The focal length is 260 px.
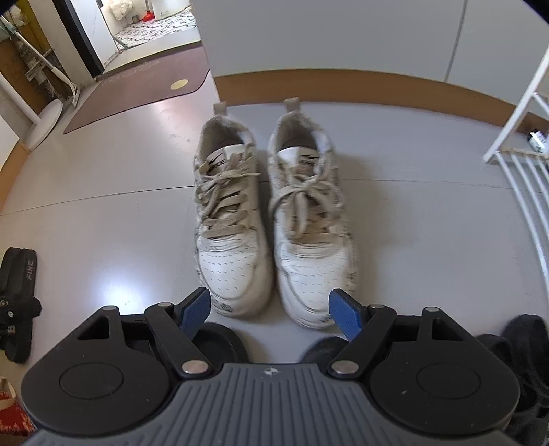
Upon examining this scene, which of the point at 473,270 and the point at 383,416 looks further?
the point at 473,270

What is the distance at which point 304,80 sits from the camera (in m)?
0.446

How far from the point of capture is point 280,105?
1.649ft

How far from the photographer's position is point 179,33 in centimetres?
85.2

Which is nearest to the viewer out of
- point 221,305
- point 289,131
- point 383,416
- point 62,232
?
point 383,416

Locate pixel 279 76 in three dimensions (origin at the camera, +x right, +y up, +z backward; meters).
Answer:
(0.014, 0.313, -0.440)

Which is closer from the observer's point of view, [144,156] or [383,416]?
[383,416]

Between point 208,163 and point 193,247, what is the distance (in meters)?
0.132

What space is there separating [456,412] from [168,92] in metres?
0.798

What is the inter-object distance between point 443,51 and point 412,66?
0.261 ft

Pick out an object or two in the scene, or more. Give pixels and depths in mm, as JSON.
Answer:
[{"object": "smooth grey floor", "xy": [103, 220], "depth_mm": 427}]

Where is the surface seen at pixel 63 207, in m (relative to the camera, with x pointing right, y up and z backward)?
(-0.513, 0.063, -0.466)

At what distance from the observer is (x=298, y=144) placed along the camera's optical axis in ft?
1.155

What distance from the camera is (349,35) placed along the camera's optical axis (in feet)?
1.097

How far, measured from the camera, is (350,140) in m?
0.439

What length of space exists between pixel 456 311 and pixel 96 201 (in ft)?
2.265

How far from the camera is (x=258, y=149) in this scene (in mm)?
449

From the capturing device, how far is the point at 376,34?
0.321m
